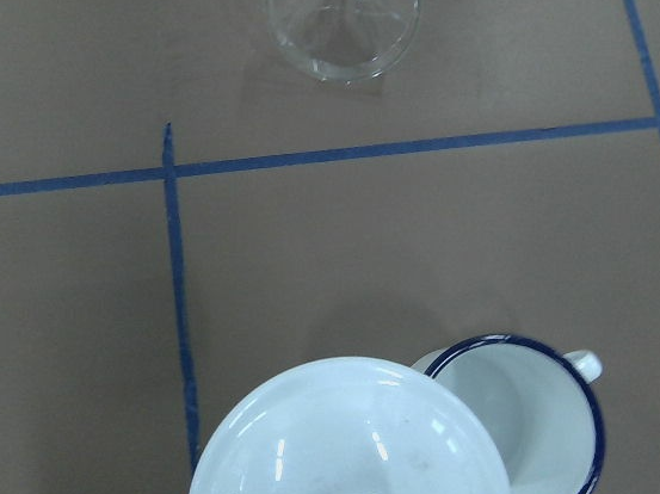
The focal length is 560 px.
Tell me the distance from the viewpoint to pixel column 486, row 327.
0.412 meters
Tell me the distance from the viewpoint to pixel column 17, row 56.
0.437 meters
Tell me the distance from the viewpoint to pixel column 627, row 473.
0.396 meters
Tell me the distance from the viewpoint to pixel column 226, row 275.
0.409 meters
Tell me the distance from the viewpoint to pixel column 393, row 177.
0.431 meters
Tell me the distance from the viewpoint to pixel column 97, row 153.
0.423 meters
